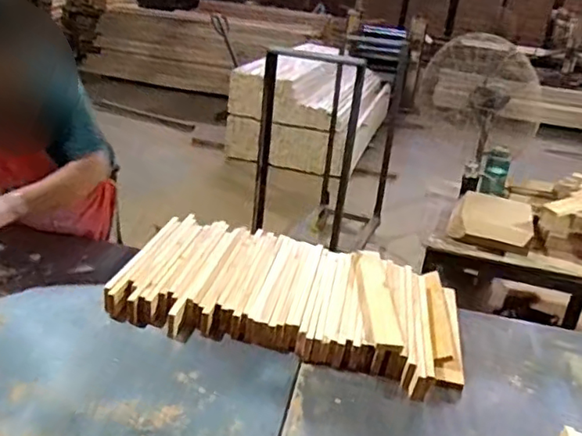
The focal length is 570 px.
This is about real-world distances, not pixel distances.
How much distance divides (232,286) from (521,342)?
80.2cm

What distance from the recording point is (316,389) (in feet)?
4.211

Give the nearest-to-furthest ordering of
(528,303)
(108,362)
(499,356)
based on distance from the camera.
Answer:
(108,362)
(499,356)
(528,303)

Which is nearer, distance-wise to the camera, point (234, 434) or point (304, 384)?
point (234, 434)

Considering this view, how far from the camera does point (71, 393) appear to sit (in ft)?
3.876

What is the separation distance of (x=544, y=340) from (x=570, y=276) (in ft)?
1.929

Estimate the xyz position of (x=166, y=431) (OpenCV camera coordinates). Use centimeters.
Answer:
(-24.2, 41.6, 111.5)

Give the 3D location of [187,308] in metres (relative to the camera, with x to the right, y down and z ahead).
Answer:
(-0.258, 0.225, 1.428)

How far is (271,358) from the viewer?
4.460 ft

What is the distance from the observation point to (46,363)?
1.256m

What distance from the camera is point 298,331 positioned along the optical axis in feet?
4.511

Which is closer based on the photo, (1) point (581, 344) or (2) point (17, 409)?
(2) point (17, 409)

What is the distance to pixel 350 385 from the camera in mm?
1322

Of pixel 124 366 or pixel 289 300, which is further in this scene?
pixel 289 300

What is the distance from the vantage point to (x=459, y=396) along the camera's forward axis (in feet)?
4.326

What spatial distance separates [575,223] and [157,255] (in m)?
1.430

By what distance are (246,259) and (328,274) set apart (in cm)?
24.0

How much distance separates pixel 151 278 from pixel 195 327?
19.6 centimetres

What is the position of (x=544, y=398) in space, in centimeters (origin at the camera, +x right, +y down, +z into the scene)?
(59.6, 42.7, 135.3)

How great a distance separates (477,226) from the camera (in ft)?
6.925

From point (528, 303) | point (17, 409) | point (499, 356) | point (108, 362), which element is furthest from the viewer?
point (528, 303)

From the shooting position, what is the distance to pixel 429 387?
1.299 m

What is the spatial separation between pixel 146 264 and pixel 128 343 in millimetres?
277
